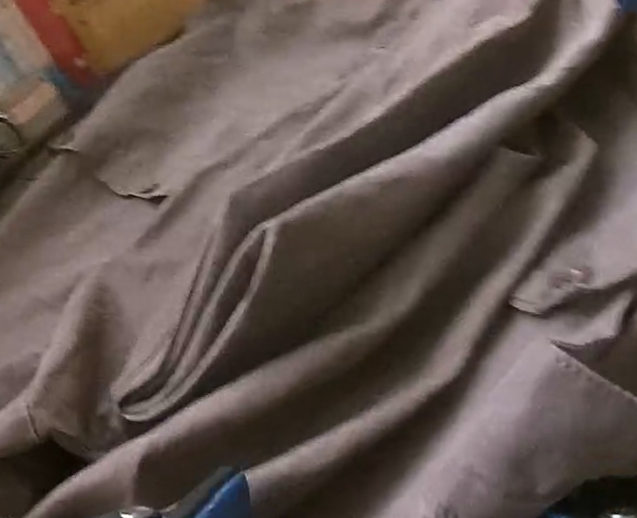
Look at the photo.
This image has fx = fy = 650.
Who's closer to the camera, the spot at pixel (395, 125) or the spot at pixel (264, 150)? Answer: Between the spot at pixel (395, 125) and the spot at pixel (264, 150), the lens is nearest to the spot at pixel (395, 125).
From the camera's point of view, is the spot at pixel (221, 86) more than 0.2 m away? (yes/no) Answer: Yes
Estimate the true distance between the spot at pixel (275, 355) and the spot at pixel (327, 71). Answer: Taking depth into account, the spot at pixel (275, 355) and the spot at pixel (327, 71) are 0.203 m apart.
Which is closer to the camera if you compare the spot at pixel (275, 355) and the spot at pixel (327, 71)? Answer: Out of the spot at pixel (275, 355) and the spot at pixel (327, 71), closest to the camera is the spot at pixel (275, 355).
